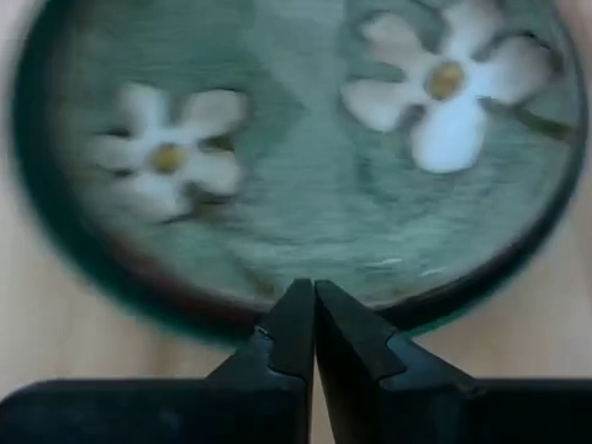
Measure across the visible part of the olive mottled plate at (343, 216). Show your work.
Actual size ≈ 20.9 cm
Edge pixels: (19, 167), (580, 167)
Size in pixels = 580 − 19 = 561 px
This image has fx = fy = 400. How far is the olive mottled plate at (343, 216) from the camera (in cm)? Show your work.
Distance from the camera = focal length × actual size / size in pixels = 400 × 20.9 / 561 = 14.9 cm
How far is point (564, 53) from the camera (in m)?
0.155
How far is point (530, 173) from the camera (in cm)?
14.3
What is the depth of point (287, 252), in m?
0.142
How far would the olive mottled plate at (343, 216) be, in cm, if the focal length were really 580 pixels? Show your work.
Distance from the camera = focal length × actual size / size in pixels = 580 × 20.9 / 561 = 21.6 cm
